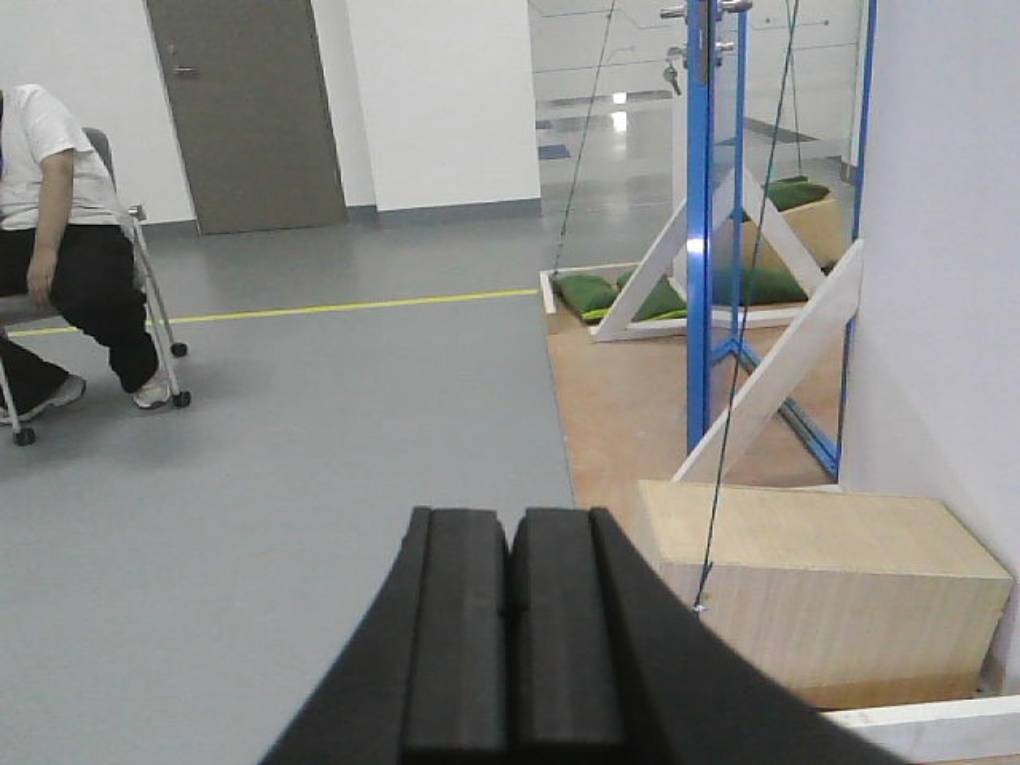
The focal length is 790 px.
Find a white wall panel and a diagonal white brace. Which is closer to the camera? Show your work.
White wall panel: pixel (941, 241), depth ≈ 122.6 cm
Diagonal white brace: pixel (773, 373), depth ≈ 158.8 cm
Depths: 122.6 < 158.8
Answer: white wall panel
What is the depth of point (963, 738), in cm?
109.4
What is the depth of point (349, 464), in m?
2.110
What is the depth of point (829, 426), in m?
2.050
